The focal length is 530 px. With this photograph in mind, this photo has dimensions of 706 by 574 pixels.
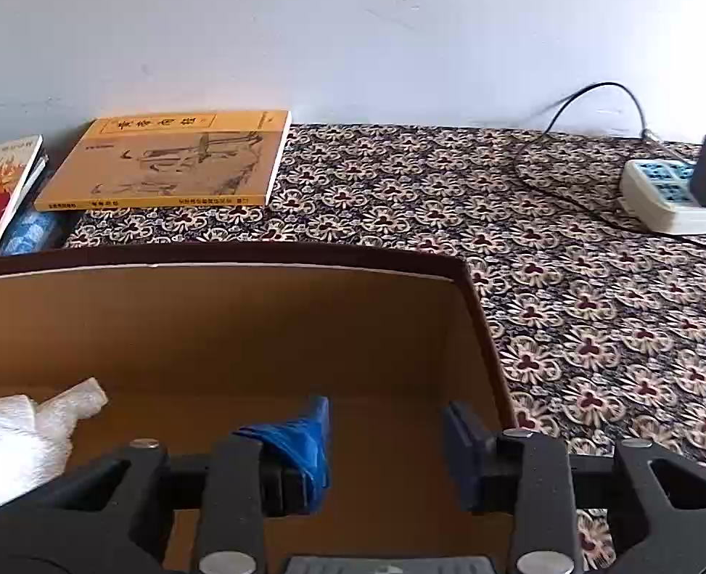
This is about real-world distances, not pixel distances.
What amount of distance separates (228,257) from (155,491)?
21.0 cm

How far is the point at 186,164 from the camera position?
53.0 cm

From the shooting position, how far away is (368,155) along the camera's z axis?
565mm

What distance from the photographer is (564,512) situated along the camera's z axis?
2.58 inches

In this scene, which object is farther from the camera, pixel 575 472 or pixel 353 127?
pixel 353 127

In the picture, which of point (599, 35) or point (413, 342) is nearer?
point (413, 342)

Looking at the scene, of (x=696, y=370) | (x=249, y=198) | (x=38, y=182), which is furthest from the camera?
(x=38, y=182)

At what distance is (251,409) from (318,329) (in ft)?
0.243

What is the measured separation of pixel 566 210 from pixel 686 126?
11.65 inches

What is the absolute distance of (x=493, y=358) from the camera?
0.227 meters

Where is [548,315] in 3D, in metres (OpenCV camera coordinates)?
(0.147, 0.022, 0.391)

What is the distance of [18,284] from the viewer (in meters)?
0.279

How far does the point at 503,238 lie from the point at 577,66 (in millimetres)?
276

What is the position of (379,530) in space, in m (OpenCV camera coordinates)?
(0.012, 0.130, 0.269)

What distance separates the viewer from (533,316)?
390mm

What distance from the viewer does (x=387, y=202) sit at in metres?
0.500

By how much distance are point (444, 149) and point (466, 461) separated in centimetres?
51.7

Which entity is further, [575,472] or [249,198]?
[249,198]

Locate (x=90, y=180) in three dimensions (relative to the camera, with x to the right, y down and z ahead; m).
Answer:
(-0.278, -0.110, 0.515)

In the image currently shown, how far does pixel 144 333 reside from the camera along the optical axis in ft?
1.006

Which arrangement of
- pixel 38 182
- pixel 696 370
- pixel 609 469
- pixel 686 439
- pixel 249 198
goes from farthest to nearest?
pixel 38 182, pixel 249 198, pixel 696 370, pixel 686 439, pixel 609 469

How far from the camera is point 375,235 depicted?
0.464m

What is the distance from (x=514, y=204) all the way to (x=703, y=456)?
0.969 feet
